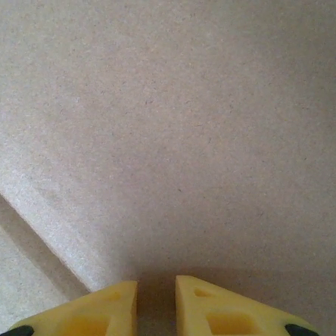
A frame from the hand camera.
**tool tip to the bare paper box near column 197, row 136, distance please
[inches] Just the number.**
2.0

